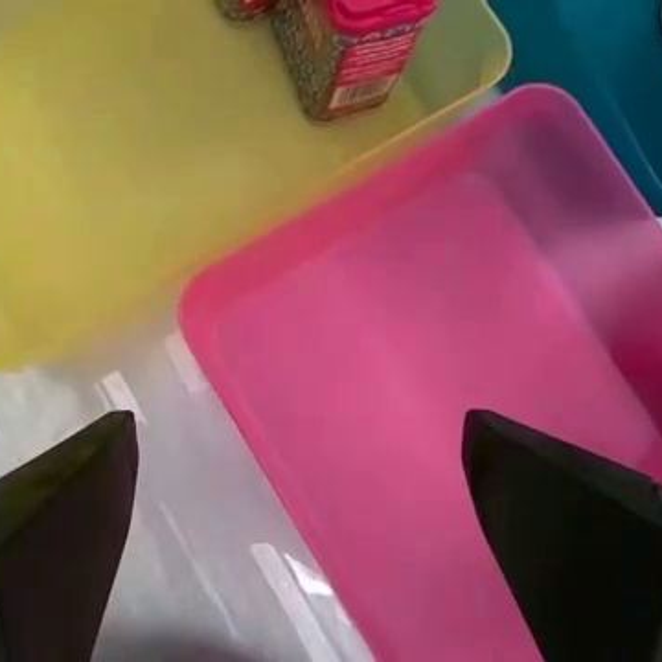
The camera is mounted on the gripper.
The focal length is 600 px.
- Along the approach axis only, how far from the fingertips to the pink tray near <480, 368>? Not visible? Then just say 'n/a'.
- 17.3 centimeters
